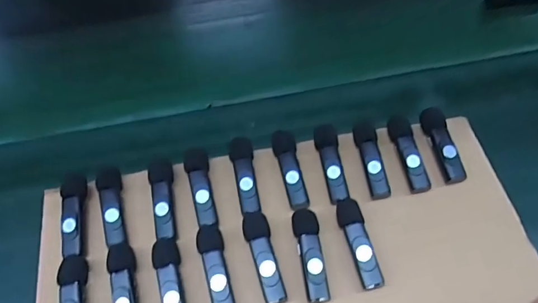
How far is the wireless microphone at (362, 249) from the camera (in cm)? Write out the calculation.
Opposite edges: (344, 199), (373, 288)
Physical size across the view ~ 6.7 cm
Size in the image = sqrt((373 - 344)**2 + (288 - 199)**2) = 94 px
Focal length ~ 430 px
Distance = focal length * physical size / size in the image = 430 * 6.7 / 94 = 30.6 cm
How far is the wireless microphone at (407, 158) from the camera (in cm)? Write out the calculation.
Opposite edges: (394, 116), (421, 192)
Physical size across the view ~ 6.3 cm
Size in the image = sqrt((421 - 394)**2 + (192 - 116)**2) = 81 px
Distance = focal length * physical size / size in the image = 430 * 6.3 / 81 = 33.4 cm
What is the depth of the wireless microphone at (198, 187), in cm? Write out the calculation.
Opposite edges: (194, 148), (206, 225)
Physical size across the view ~ 6.0 cm
Size in the image = sqrt((206 - 194)**2 + (225 - 148)**2) = 78 px
Distance = focal length * physical size / size in the image = 430 * 6.0 / 78 = 33.1 cm
